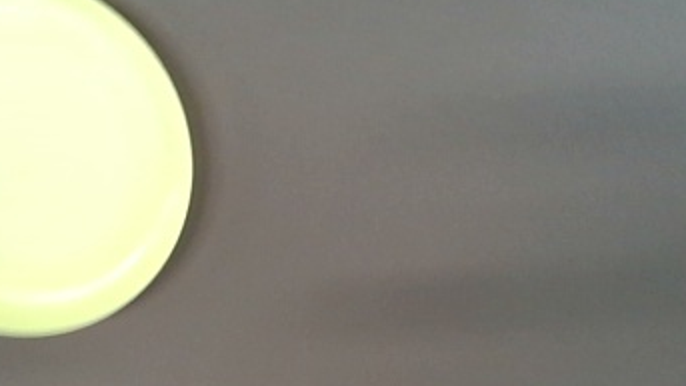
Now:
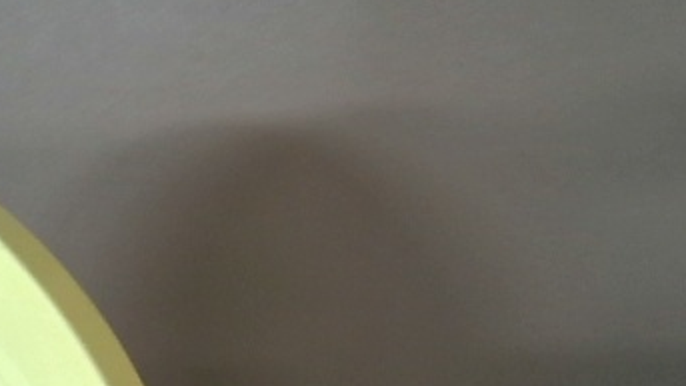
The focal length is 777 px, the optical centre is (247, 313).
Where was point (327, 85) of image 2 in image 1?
out of view
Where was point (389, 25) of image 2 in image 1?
out of view
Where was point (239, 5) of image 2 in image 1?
out of view
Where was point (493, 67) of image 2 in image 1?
out of view
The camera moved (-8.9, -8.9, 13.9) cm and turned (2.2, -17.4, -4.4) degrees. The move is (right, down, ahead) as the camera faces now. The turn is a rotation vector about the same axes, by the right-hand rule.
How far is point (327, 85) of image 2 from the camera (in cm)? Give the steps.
In image 1: out of view, so can't triangulate
Depth by eye: about 27.2 cm
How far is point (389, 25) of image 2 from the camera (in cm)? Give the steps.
In image 1: out of view, so can't triangulate
Depth by eye: about 25.9 cm
